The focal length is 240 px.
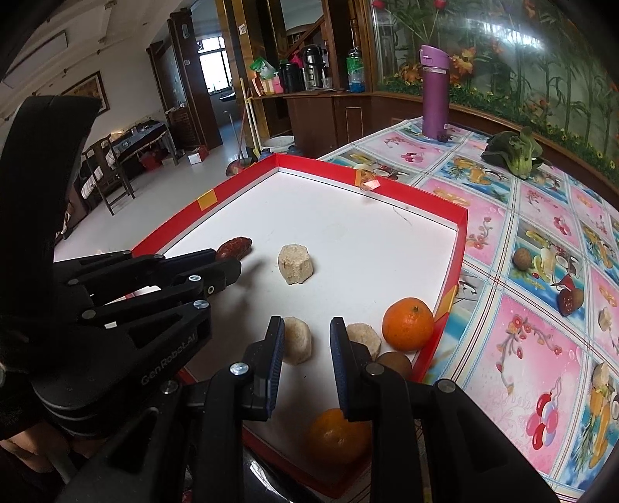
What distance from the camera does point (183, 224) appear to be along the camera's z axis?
0.784ft

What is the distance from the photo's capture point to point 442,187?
28.1 centimetres

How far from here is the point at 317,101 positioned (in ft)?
4.17

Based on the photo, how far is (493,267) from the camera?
180 millimetres

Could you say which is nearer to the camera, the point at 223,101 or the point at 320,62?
the point at 320,62

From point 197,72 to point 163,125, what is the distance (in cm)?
93.0

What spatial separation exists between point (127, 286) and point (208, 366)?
0.250 feet

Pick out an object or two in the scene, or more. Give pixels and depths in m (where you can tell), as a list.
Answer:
- small brown round fruit (395, 364)
- glossy printed tablecloth (522, 341)
- round orange (408, 323): 0.124 m

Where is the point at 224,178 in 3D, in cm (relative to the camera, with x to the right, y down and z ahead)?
(-83.3, -83.8, 219.7)

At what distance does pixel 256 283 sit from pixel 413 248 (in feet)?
0.47

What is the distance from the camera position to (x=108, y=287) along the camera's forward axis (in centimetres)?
10.2

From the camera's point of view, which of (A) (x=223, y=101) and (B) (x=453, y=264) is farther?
(A) (x=223, y=101)

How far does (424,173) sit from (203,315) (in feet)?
1.15

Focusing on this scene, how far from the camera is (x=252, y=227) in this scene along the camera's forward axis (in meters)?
0.24

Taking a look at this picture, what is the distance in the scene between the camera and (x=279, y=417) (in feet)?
0.39

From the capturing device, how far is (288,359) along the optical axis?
129mm

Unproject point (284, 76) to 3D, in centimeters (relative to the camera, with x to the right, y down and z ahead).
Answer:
(-15.4, -127.6, 127.6)

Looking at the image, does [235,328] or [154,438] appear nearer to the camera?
[154,438]
